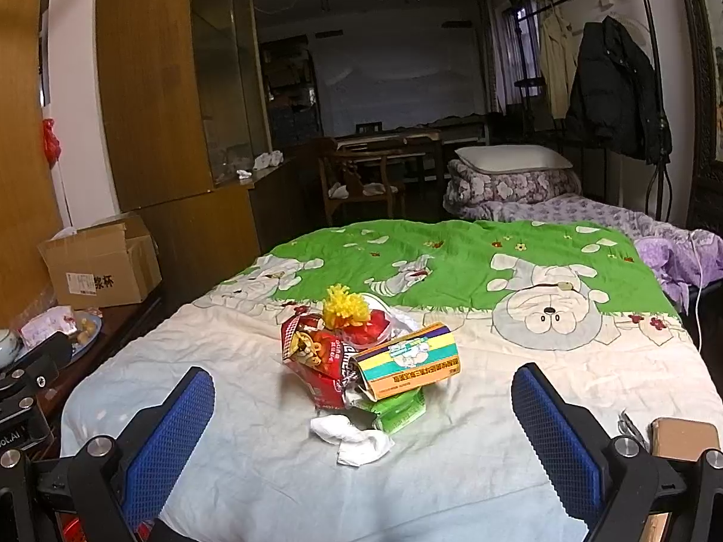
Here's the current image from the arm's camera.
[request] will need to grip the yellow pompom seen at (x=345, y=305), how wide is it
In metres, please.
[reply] It measures about 0.049m.
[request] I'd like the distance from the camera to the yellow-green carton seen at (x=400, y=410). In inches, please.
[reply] Estimated at 13.7in.
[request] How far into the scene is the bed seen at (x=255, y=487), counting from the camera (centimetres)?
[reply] Somewhere near 29.5cm.
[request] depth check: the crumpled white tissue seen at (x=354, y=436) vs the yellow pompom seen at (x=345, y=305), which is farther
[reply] The yellow pompom is farther.
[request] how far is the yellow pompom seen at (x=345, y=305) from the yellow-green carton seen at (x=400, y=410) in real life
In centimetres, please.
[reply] Around 12.4cm, point to point.
